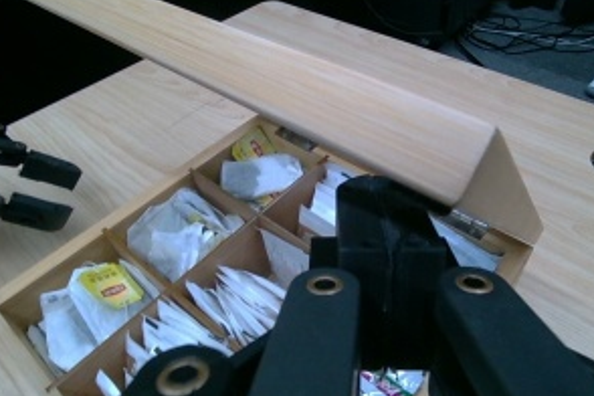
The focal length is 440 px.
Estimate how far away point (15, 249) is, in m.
0.366
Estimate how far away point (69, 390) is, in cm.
21.5
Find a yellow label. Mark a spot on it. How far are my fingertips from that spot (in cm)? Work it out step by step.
Where the fingertips would meet: at (369, 205), depth: about 11.2 cm
Yellow label: at (108, 281), depth: about 26.3 cm
Ahead = object depth - fingertip depth = 26.3 - 11.2 = 15.1 cm
Right of the fingertips: about -14.5 cm
Down from the fingertips: about 5.5 cm
Distance = sqrt(ahead^2 + right^2 + down^2) = sqrt(15.1^2 + (-14.5)^2 + 5.5^2) = 21.6 cm
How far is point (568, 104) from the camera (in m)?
0.478
